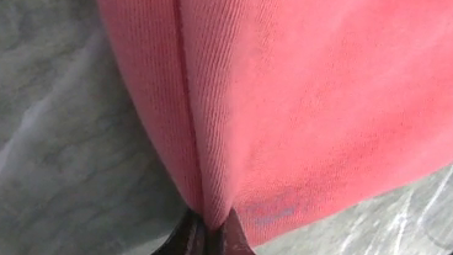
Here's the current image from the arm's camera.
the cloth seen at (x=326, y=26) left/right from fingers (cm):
3.0 to the right
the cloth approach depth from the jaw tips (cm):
2.5
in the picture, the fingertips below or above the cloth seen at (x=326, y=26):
below
